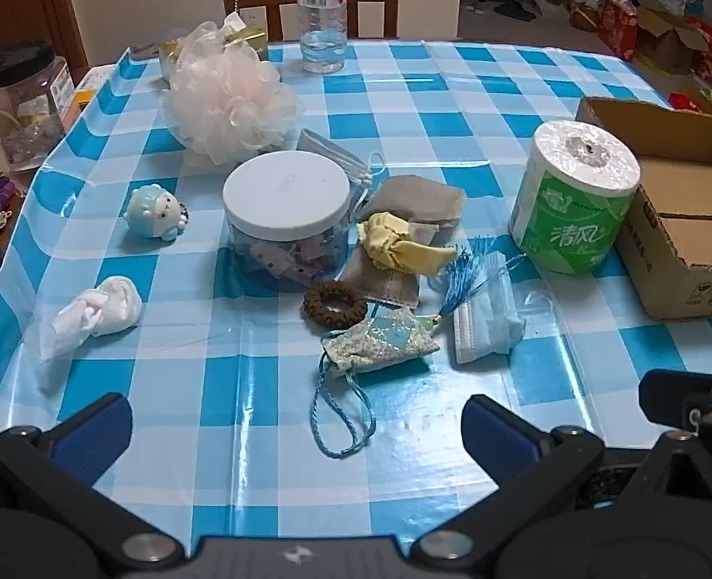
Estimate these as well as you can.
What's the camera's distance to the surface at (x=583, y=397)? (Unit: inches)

About 13.5 inches.

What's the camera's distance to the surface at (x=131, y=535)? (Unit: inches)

About 2.3 inches.

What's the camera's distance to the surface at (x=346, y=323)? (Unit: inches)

About 14.5 inches.

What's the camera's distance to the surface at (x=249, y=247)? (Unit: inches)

About 14.7 inches.

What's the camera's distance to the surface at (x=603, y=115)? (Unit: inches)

About 19.8 inches.

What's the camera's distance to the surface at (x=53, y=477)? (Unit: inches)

About 2.7 inches.

